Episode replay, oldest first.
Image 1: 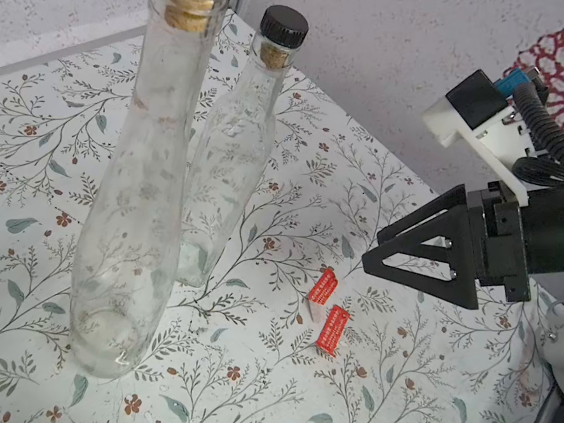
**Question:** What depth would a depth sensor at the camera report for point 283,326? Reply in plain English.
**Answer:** Its depth is about 45.8 cm.

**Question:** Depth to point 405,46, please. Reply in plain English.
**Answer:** Somewhere near 73.1 cm.

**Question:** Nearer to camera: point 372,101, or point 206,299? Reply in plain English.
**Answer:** Point 206,299, I think.

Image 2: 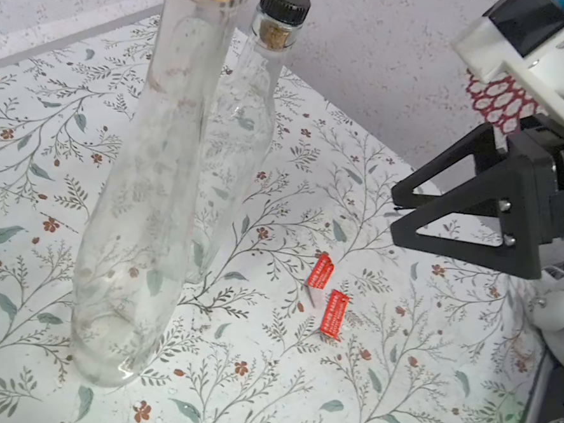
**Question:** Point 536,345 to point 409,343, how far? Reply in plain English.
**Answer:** The distance is about 18.5 cm.

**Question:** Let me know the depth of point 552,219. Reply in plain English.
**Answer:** 27.8 cm, roughly.

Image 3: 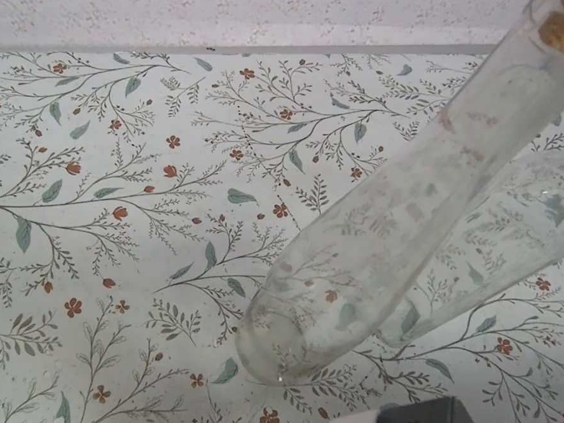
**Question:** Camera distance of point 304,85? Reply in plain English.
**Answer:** Estimated at 57.5 cm.

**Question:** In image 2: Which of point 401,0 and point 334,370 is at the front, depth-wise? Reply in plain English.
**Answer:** It looks like point 334,370 is nearer.

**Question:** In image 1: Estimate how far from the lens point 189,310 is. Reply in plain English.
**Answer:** 42.1 cm.

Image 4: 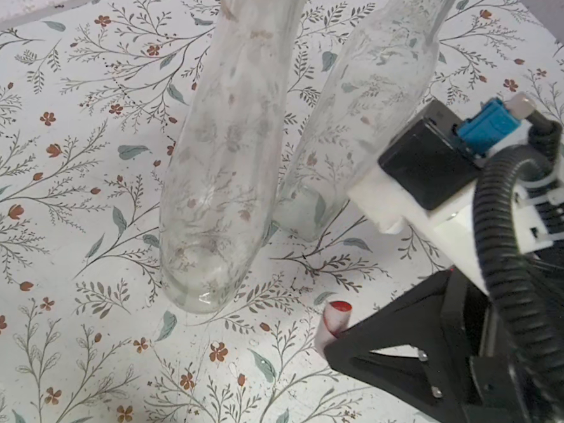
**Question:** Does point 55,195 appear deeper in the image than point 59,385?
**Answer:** Yes.

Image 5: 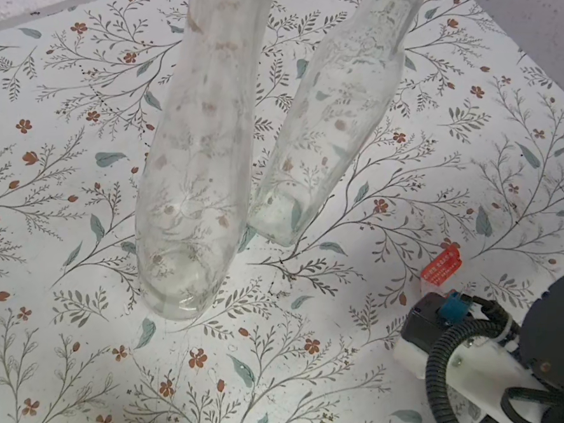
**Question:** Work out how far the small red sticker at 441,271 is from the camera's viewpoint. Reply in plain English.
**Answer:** 45.9 cm.

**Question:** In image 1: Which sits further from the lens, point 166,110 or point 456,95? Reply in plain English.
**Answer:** It would be point 456,95.

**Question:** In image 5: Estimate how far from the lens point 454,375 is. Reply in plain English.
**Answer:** The camera is 29.0 cm from point 454,375.

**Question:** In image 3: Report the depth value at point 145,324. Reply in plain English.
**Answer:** Around 36.5 cm.

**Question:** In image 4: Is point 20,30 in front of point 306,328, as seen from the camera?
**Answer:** No.

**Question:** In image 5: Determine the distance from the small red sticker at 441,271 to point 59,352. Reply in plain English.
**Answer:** My estimate is 36.6 cm.

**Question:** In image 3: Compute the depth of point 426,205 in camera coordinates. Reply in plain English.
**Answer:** Its depth is about 19.9 cm.

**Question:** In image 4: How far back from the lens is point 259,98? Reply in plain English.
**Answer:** Depth: 17.7 cm.

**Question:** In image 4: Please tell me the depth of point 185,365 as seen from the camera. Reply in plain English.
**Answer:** Close to 34.9 cm.

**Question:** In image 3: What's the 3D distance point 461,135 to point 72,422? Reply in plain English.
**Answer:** I'd say 32.4 cm.

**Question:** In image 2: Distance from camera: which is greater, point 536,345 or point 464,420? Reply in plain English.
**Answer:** Point 536,345 is further away.

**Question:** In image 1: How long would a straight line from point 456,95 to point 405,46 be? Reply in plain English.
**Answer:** Approximately 41.9 cm.

